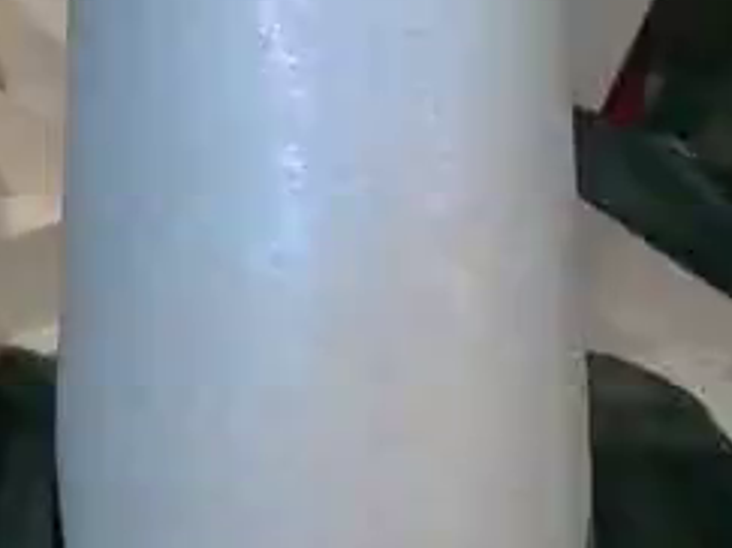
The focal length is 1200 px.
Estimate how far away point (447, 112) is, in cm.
8.5
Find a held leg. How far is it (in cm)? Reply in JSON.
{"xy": [317, 320], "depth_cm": 8.2}
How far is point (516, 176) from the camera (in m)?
0.086
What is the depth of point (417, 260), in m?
0.083
